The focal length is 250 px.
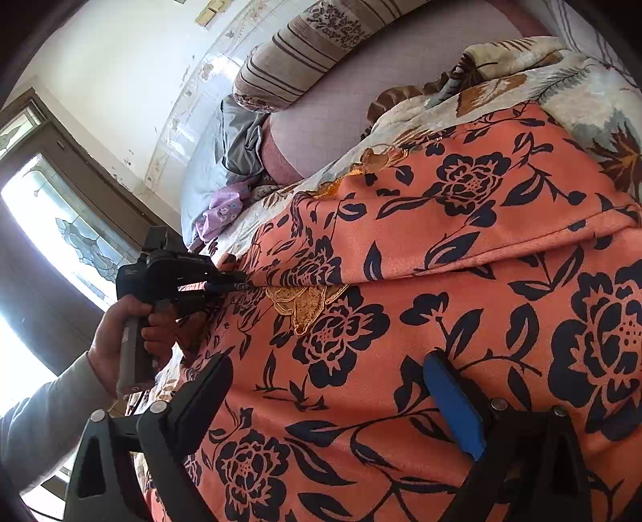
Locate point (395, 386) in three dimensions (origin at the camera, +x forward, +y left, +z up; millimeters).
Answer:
(105, -32, -48)

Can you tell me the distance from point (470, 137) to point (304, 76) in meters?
0.388

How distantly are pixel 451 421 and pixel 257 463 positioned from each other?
4.34 inches

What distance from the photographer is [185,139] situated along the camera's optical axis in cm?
81.3

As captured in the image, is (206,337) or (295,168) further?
(295,168)

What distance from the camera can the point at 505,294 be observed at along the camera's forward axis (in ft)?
0.295

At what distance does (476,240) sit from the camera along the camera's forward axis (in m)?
0.110

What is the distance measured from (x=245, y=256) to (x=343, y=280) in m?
0.266

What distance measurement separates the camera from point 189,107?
2.252 ft

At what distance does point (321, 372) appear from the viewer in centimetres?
14.2

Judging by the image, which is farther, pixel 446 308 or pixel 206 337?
pixel 206 337

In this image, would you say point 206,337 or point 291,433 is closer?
point 291,433

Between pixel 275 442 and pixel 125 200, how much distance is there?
1456 mm

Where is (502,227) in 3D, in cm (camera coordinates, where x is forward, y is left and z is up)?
(10.2, -9.2, 2.8)

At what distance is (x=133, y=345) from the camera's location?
0.184 meters

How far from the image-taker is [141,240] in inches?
39.82

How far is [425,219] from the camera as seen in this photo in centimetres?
14.2

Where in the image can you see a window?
[80,240]
